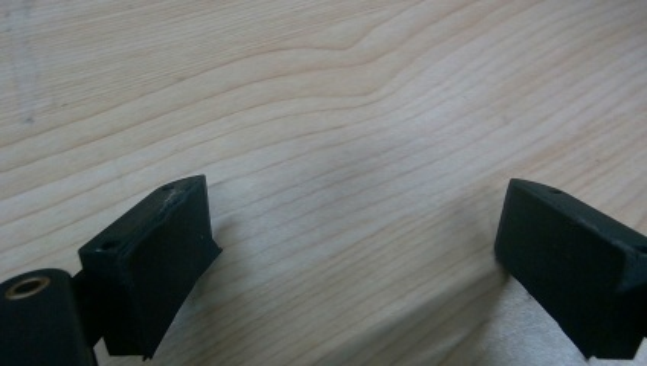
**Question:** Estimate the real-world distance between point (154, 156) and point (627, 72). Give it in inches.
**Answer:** They're about 7.2 in apart.

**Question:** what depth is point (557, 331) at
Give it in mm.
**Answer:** I'd say 90 mm.

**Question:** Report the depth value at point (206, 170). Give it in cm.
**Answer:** 11.2 cm or so.

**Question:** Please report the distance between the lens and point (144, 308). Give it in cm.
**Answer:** About 6.3 cm.

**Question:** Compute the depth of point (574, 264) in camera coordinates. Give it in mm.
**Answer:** It's about 65 mm away.

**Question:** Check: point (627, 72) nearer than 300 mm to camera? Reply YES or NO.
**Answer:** YES.

